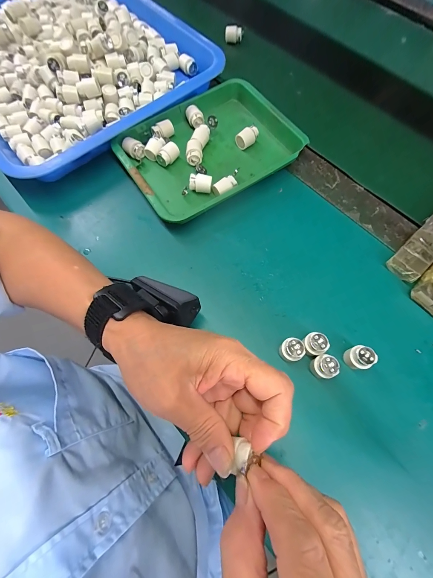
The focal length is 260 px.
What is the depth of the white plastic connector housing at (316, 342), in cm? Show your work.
Edge pixels: (303, 344), (329, 344)
Physical size ≈ 2.5 cm
Size in the image = 329 - 303 = 26 px
Distance from the camera = focal length · physical size / size in the image = 260 · 2.5 / 26 = 25.0 cm
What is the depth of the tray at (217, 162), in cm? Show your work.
Edge pixels: (137, 187), (277, 109)
Physical size ≈ 21.2 cm
Size in the image = √((277 - 137)² + (187 - 109)²) = 160 px
Distance from the camera = focal length · physical size / size in the image = 260 · 21.2 / 160 = 34.5 cm
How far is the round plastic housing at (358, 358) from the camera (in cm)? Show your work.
Edge pixels: (342, 357), (378, 357)
Physical size ≈ 3.4 cm
Size in the image = 378 - 342 = 36 px
Distance from the camera = focal length · physical size / size in the image = 260 · 3.4 / 36 = 24.6 cm
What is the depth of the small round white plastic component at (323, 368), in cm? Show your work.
Edge pixels: (309, 366), (340, 366)
Physical size ≈ 2.9 cm
Size in the image = 340 - 309 = 31 px
Distance from the camera = focal length · physical size / size in the image = 260 · 2.9 / 31 = 24.3 cm
